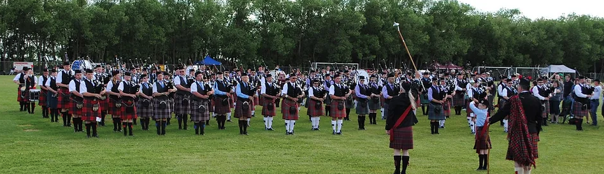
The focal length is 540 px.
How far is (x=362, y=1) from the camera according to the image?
49188 mm

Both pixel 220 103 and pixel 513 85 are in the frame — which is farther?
pixel 513 85

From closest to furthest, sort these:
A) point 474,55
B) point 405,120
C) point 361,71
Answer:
point 405,120, point 361,71, point 474,55

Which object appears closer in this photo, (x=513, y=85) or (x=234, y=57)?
(x=513, y=85)

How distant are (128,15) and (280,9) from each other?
12738mm

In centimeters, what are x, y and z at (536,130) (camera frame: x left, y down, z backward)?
(-280, 53, -639)

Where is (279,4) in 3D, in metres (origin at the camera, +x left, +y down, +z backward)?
(1.97, -7.22, -46.62)

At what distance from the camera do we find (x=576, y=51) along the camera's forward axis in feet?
194

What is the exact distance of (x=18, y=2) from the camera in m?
41.9

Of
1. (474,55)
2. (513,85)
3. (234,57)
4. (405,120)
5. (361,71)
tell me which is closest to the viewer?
(405,120)

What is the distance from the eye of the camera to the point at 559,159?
884 centimetres

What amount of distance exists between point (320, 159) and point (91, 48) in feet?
127

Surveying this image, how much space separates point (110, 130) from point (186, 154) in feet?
12.7

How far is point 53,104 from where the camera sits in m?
12.9

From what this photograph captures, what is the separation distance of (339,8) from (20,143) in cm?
3938

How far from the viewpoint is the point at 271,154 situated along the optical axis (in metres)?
8.77

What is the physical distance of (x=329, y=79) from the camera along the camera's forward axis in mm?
15477

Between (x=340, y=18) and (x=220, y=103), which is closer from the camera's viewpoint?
(x=220, y=103)

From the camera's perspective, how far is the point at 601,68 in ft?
210

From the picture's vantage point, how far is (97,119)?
10297mm

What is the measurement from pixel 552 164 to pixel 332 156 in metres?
3.41

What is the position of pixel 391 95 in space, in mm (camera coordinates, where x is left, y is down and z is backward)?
(-2258, 209, -13500)

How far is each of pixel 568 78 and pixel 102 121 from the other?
13157 millimetres
